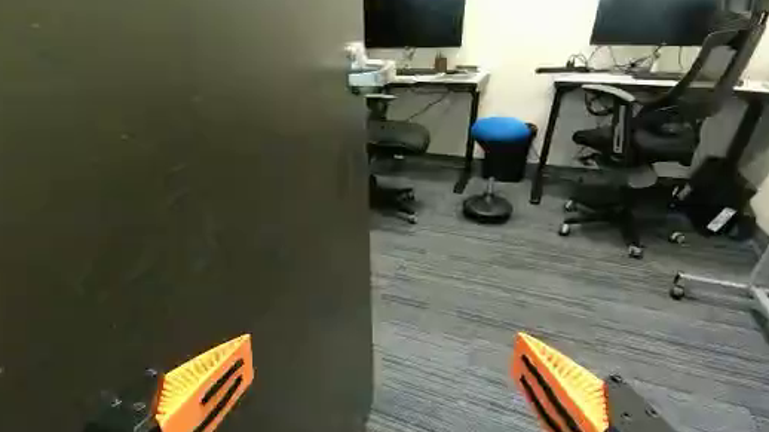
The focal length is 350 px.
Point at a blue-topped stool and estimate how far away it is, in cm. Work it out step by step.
Pixel: (505, 137)
Opposite edges: (477, 220), (507, 117)
Size in the image = √((507 − 477)² + (220 − 117)²) = 107 px
True size ≈ 60.1 cm
Distance = focal length × true size ÷ size in the image = 350 × 60.1 ÷ 107 = 196.6 cm
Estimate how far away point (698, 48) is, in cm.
210.7
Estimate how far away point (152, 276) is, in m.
0.214
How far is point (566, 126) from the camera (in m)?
2.679
